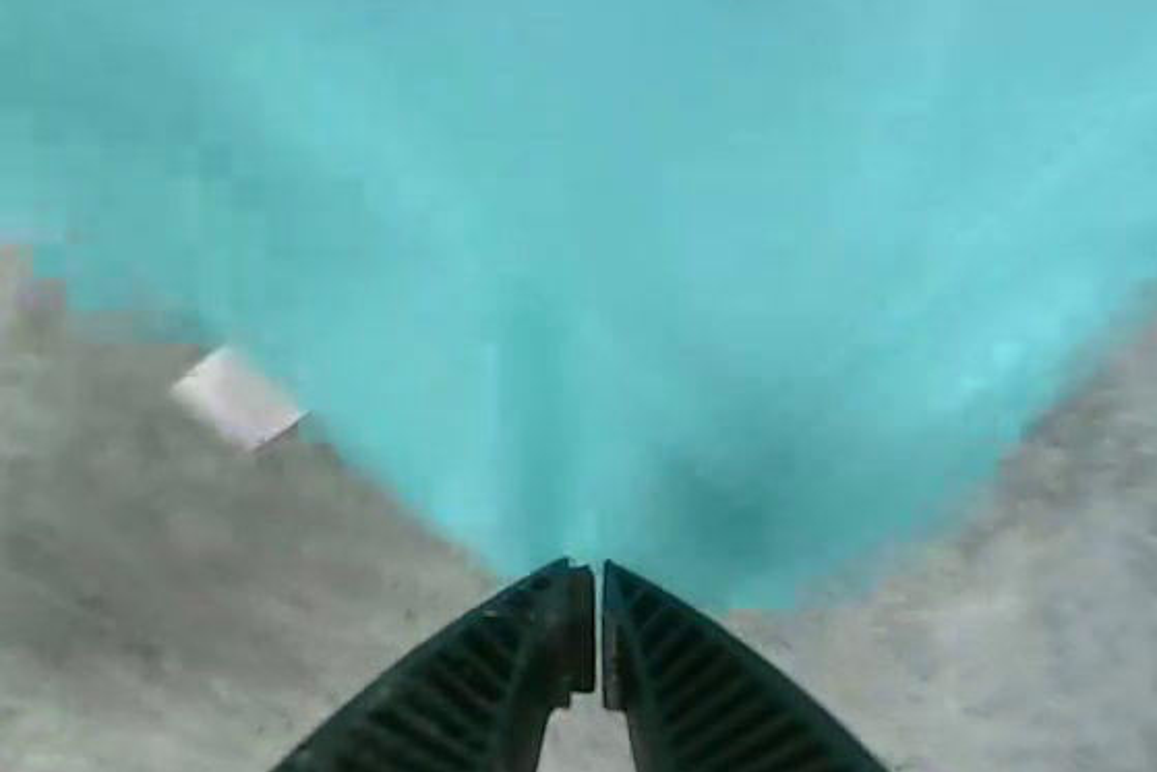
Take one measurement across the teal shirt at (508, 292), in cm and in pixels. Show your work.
True size: about 16.1 cm
Edge pixels: (69, 292), (1143, 292)
Size in pixels = 1143 - 69 = 1074 px
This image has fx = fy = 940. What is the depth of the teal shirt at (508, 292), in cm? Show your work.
Distance from the camera = focal length * true size / size in pixels = 940 * 16.1 / 1074 = 14.1 cm
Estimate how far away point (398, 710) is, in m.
0.099
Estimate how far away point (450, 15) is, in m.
0.121
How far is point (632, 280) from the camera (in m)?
0.139
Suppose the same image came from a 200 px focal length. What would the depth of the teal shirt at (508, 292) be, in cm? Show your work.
Distance from the camera = focal length * true size / size in pixels = 200 * 16.1 / 1074 = 3.0 cm
